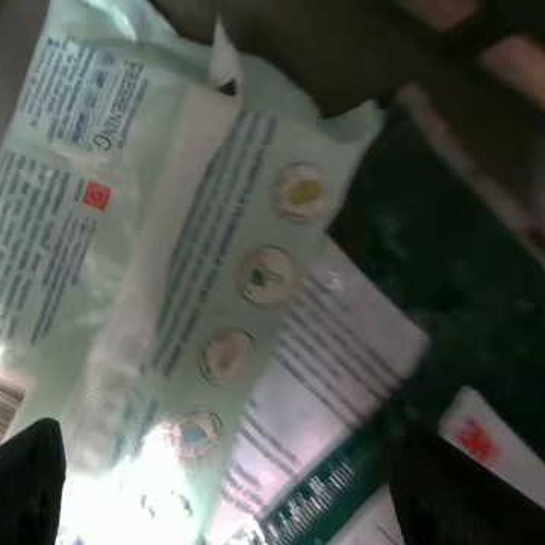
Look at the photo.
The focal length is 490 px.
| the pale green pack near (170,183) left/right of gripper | Left. |
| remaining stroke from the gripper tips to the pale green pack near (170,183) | 3.2 cm. |
